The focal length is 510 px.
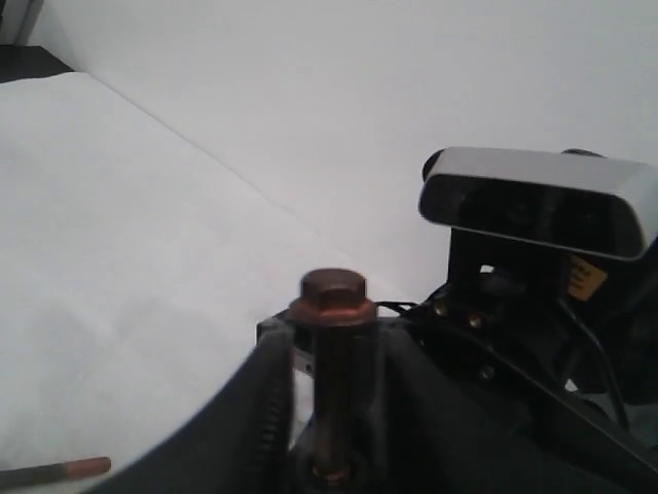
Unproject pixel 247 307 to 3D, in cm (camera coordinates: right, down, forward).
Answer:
(-8.1, 8.0, 49.7)

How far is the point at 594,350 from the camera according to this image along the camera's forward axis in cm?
18.6

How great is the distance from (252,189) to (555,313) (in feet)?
1.753

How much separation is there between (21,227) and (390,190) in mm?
388

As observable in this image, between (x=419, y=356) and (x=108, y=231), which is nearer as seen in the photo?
(x=419, y=356)

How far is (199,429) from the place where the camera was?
77mm

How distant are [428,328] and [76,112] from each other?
54.6 centimetres

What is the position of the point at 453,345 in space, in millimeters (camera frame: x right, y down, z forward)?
(43, 41, 175)

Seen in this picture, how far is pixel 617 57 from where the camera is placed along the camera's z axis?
0.503 metres

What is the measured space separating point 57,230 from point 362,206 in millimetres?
343

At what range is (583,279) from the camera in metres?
0.193

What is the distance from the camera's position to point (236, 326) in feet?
1.538

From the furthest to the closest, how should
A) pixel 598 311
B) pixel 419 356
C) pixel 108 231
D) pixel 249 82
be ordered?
pixel 249 82, pixel 108 231, pixel 598 311, pixel 419 356

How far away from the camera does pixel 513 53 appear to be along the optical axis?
52.6cm

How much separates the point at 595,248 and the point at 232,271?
0.418 m

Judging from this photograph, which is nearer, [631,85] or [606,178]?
[606,178]

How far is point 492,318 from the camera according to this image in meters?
0.178

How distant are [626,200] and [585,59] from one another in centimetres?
44.1

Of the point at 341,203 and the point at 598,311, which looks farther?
the point at 341,203

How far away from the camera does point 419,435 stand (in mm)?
80

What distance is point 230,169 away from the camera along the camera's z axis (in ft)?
2.218

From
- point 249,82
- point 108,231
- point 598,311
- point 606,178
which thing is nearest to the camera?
point 606,178

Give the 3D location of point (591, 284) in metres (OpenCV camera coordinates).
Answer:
(0.099, 0.022, 0.193)
